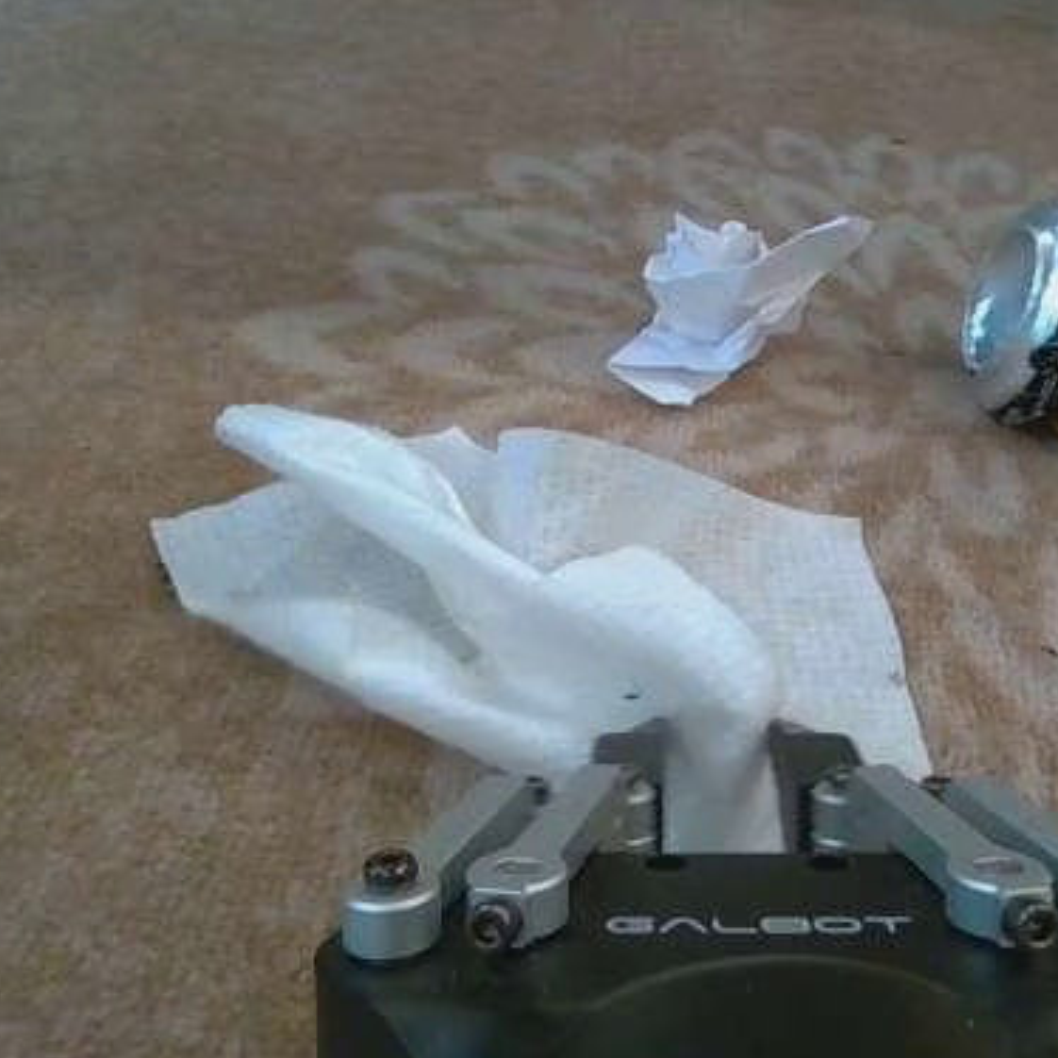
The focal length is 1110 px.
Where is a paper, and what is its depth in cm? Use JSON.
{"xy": [550, 592], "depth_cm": 22.1}
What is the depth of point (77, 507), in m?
0.284
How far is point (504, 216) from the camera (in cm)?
43.2
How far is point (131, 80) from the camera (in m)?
0.498
